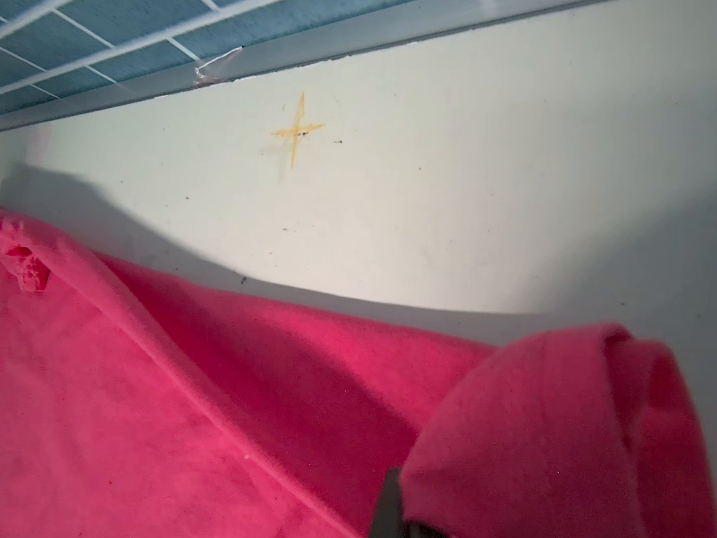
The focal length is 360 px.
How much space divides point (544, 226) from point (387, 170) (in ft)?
0.230

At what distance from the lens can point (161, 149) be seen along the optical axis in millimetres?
259

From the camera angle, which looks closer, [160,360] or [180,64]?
[160,360]

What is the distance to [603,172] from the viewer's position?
4.28 inches

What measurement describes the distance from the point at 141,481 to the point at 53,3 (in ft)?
0.967

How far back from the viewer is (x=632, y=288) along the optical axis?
0.098 m

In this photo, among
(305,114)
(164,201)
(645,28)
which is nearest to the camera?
(645,28)

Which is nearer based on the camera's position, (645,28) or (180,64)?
(645,28)

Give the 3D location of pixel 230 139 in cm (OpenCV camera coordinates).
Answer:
(-7.3, -7.0, 22.0)

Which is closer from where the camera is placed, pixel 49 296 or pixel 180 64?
pixel 49 296

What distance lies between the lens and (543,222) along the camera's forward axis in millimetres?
116

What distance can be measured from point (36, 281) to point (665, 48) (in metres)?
0.365

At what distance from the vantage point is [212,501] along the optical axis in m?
0.155

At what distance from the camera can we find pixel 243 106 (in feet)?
0.719

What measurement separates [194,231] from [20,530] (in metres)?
0.204

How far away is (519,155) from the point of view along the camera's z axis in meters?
0.125

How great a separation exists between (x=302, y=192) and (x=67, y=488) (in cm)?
20.4

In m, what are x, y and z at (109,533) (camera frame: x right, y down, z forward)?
(-0.123, 0.123, 0.190)

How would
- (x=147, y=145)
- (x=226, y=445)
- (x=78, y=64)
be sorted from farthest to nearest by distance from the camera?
(x=78, y=64) > (x=147, y=145) > (x=226, y=445)

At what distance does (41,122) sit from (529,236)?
0.484 m

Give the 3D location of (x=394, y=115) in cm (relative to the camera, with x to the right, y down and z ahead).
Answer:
(1.7, -6.4, 15.9)

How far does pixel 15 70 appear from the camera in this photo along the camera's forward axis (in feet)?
1.279

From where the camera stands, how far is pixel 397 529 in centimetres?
6.9
